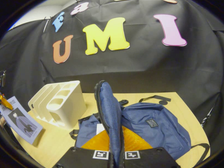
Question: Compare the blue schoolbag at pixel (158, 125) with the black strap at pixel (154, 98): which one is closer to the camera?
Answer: The blue schoolbag.

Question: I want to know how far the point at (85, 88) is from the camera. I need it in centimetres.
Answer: About 76.5cm.

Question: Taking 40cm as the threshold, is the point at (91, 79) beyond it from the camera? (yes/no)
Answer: Yes.

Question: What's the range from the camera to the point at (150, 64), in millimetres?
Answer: About 511mm.

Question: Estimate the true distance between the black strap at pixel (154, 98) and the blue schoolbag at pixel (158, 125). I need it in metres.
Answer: About 0.272m.

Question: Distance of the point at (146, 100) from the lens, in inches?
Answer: About 20.2in.

